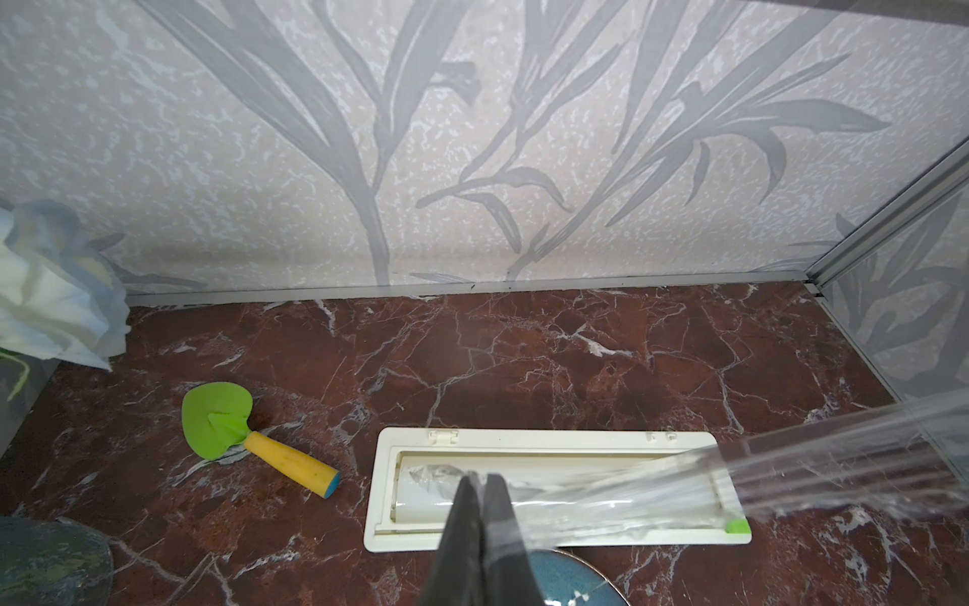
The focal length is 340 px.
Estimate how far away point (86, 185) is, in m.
0.350
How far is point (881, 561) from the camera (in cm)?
37.8
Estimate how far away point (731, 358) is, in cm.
50.7
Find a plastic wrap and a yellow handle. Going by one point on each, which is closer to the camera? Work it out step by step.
Plastic wrap: at (866, 457), depth ≈ 44.4 cm
Yellow handle: at (301, 468), depth ≈ 34.2 cm
Depths: 34.2 < 44.4
Closer to the camera: yellow handle
